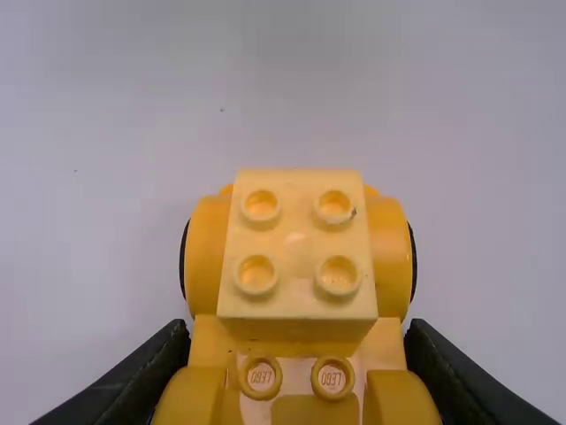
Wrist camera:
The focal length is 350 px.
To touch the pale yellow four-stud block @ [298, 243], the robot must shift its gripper 1 mm right, 34 mm up and 5 mm back.
